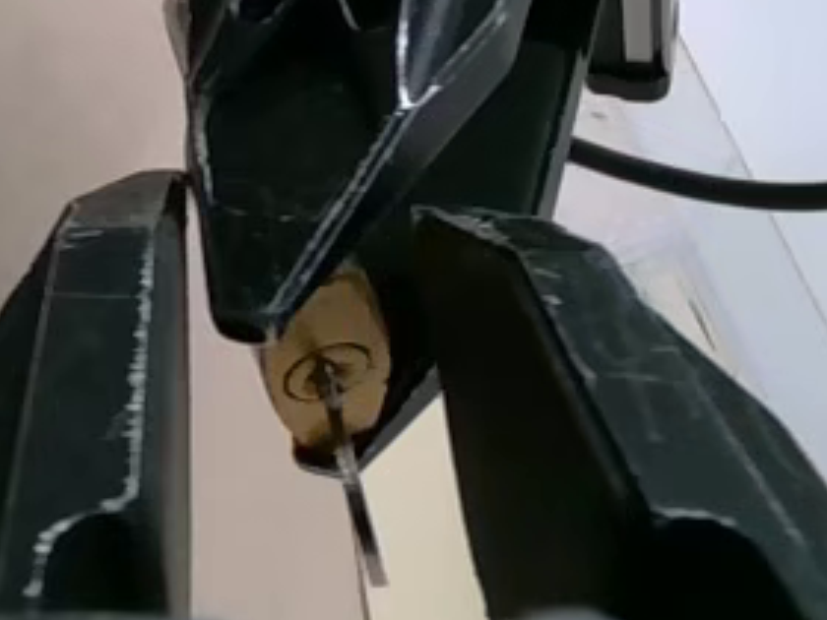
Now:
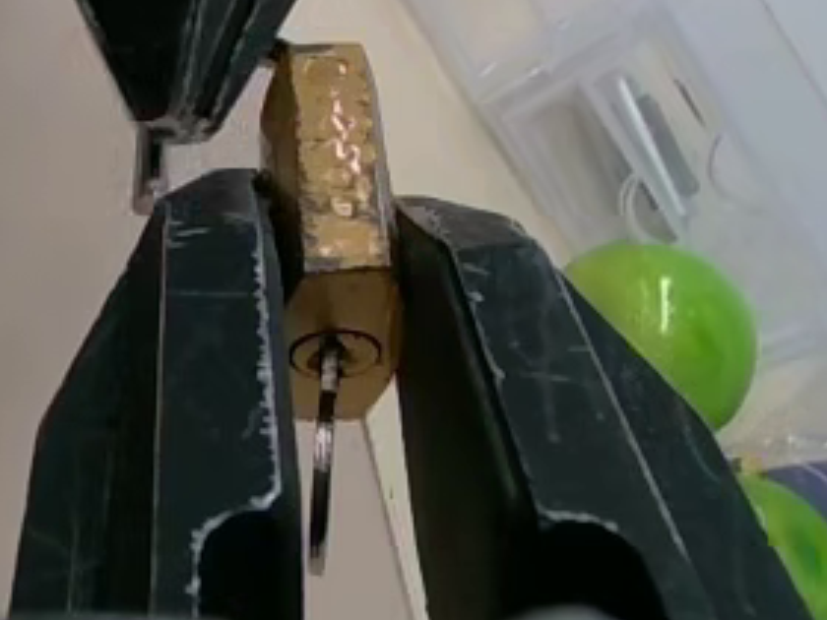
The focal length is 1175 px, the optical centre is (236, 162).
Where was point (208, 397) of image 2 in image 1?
on the gripper
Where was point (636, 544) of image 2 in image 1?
on the gripper
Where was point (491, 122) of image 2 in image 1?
hidden
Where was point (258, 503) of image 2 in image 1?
on the gripper
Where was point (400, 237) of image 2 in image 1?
on the gripper
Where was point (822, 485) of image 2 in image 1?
out of view
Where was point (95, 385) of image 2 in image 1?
on the gripper
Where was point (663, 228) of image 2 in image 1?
hidden
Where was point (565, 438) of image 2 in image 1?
on the gripper
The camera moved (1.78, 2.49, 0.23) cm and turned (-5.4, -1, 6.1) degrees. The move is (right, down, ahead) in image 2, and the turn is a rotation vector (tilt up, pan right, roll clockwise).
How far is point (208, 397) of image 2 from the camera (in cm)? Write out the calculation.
Same point in image 1: it moves with the camera, so can't triangulate
Depth by eye ≈ 6.6 cm
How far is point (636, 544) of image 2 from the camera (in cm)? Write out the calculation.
Same point in image 1: it moves with the camera, so can't triangulate
Depth by eye ≈ 6.0 cm
